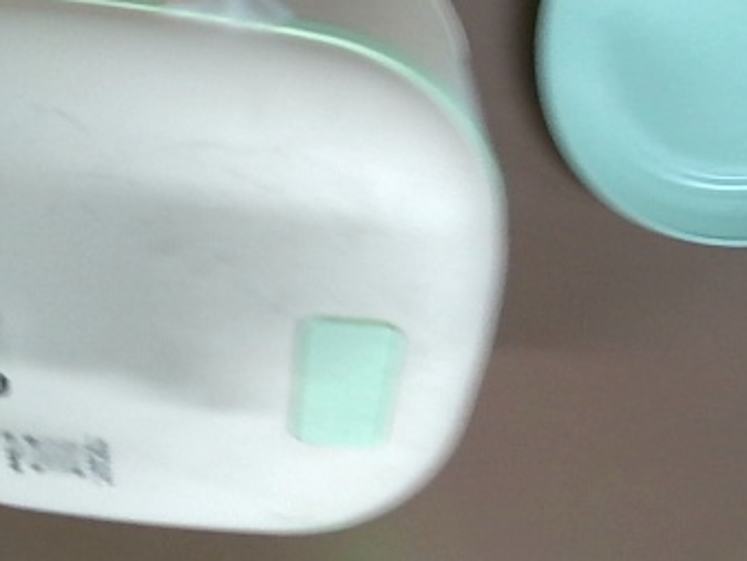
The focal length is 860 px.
Q1. The button vs the cooker: which is smaller in real life?
A1. button

Q2. I'm trying to figure out the layout here. Is the button on the left or the right of the cooker in the photo?
A2. right

Q3. Which way, up or down in the image, would the button have to slide to end up at the cooker?
A3. up

